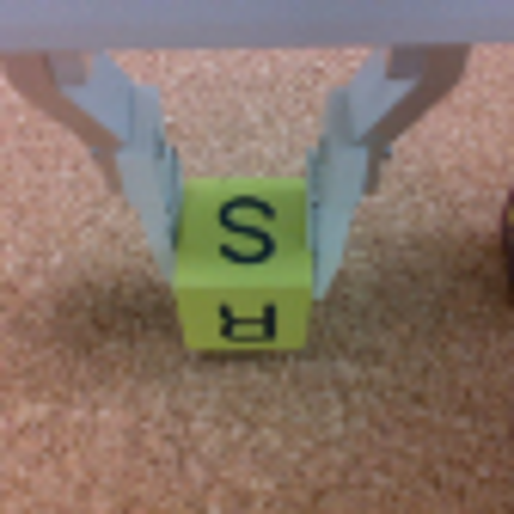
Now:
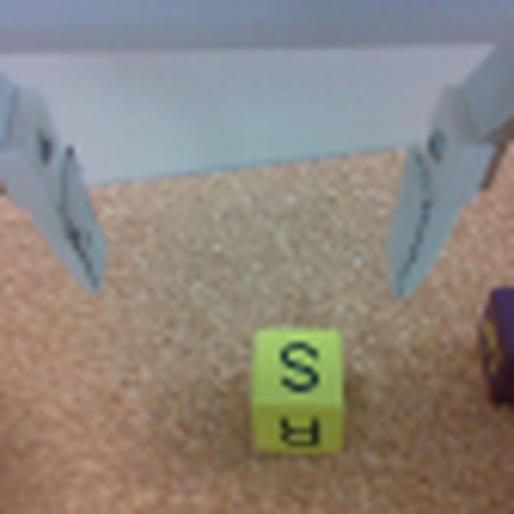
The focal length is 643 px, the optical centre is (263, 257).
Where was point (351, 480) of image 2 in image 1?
[318, 394]
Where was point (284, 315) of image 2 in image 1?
hidden
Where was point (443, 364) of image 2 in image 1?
[451, 258]
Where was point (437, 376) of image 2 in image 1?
[442, 272]
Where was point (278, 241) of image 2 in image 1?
[246, 114]
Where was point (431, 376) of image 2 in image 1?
[434, 271]
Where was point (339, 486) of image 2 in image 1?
[301, 402]
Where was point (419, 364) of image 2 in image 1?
[418, 257]
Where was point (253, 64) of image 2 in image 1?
out of view
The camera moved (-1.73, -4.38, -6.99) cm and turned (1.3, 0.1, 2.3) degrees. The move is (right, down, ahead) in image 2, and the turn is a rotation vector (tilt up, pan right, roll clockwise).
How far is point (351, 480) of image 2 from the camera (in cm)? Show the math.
In image 1: (318, 394)
Lens distortion: small
Corrected for the turn = (318, 394) rotated by (-1.3, -0.1, -2.3) degrees = (323, 407)
Shift in y = 407 - 480 = -73 px
Pixels from centre = 407 - 257 = 150 px
Depth = (focal length × move down - pixels from centre × move ahead) / shift = (643 × (-4.38) - 150 × (-6.99)) / (-73) = (-2816.34 - (-1048.5)) / (-73) = -1767.84 / (-73) = 24.2 cm
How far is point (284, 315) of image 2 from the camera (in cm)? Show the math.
In image 1: hidden, so can't triangulate
Depth by eye ≈ 30.3 cm
